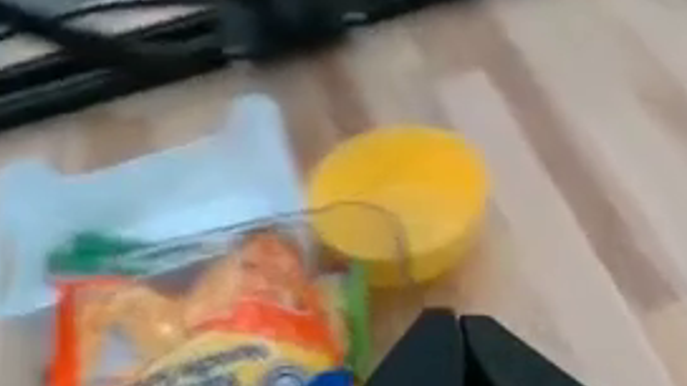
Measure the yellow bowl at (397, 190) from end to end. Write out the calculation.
Real size ≈ 11.1 cm
Edges: (311, 206), (483, 206)
Apparent size = 483 − 311 = 172 px
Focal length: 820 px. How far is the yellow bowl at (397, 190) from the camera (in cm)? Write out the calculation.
Distance from the camera = focal length × real size / apparent size = 820 × 11.1 / 172 = 52.9 cm
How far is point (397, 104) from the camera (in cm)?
66.6
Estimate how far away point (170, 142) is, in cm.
67.4
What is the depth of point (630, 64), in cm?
65.8
